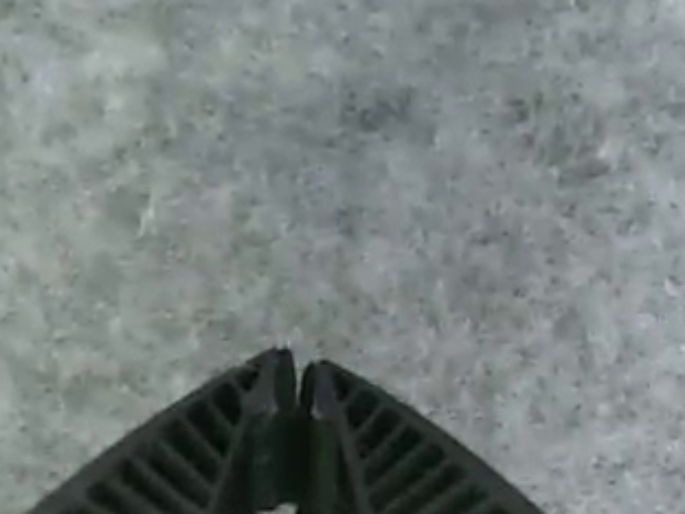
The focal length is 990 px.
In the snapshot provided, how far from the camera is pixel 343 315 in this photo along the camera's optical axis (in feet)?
0.505

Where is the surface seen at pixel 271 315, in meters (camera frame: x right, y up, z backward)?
(-0.011, -0.009, -0.152)

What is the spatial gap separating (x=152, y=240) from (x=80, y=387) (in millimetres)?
24

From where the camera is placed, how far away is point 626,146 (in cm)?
15.8

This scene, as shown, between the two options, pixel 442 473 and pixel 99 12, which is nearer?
pixel 442 473

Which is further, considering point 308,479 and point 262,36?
point 262,36

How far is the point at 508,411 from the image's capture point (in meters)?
0.158

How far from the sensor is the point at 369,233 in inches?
6.05

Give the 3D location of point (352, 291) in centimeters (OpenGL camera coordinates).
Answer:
(0.2, -0.5, -15.4)

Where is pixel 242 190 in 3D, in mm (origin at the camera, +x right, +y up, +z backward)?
(-15, 10, -151)

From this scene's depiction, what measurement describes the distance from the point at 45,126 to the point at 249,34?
1.30 inches

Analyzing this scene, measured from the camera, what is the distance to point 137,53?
0.483 feet

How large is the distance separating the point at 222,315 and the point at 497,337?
43 mm

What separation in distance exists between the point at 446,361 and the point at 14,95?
77 millimetres

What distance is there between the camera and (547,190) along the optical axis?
157mm

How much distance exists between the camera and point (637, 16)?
15.7 cm

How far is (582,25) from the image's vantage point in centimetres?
15.6

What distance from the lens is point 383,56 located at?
152 mm

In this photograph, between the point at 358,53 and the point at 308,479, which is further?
the point at 358,53

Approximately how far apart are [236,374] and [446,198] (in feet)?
0.157

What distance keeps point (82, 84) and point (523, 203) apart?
0.070m
